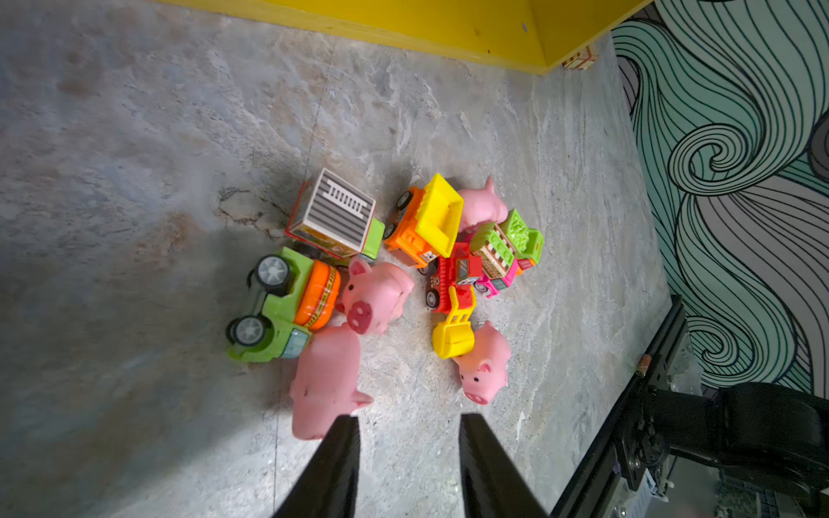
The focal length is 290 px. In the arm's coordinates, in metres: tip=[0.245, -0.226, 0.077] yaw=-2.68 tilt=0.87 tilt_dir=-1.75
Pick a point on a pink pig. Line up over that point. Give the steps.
Pink pig: at (326, 396)
Going straight down, the gripper lands at: (351, 399)
Offset right in the picture ≈ -0.012 m
Offset up in the picture ≈ 0.003 m
Picture right, in the arm's axes = (cos(yaw), sin(yaw)) = (cos(-2.68), sin(-2.68)) = (-0.895, -0.445)
Picture up, in the arm's axes = (-sin(yaw), cos(yaw)) = (0.445, -0.895)
Move = offset right × picture right + offset up × picture up = -0.012 × (-0.895, -0.445) + 0.003 × (0.445, -0.895) = (0.012, 0.003) m
New position = tip + move = (0.245, -0.226) + (0.012, 0.003) = (0.257, -0.223) m
Distance to move = √(0.012² + 0.003²) = 0.012 m
Lined up already (within 0.02 m)? 0.012 < 0.02, so yes
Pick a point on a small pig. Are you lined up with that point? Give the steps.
Small pig: at (482, 365)
Going straight down, the gripper lands at: (351, 399)
Offset right in the picture ≈ 0.089 m
Offset up in the picture ≈ 0.007 m
Picture right, in the arm's axes = (cos(yaw), sin(yaw)) = (cos(-2.68), sin(-2.68)) = (-0.895, -0.445)
Picture up, in the arm's axes = (-sin(yaw), cos(yaw)) = (0.445, -0.895)
Move = offset right × picture right + offset up × picture up = 0.089 × (-0.895, -0.445) + 0.007 × (0.445, -0.895) = (-0.077, -0.046) m
New position = tip + move = (0.245, -0.226) + (-0.077, -0.046) = (0.168, -0.272) m
Distance to move = √((-0.077)² + (-0.046)²) = 0.090 m
Lined up (within 0.02 m)? 0.090 ≥ 0.02, so no
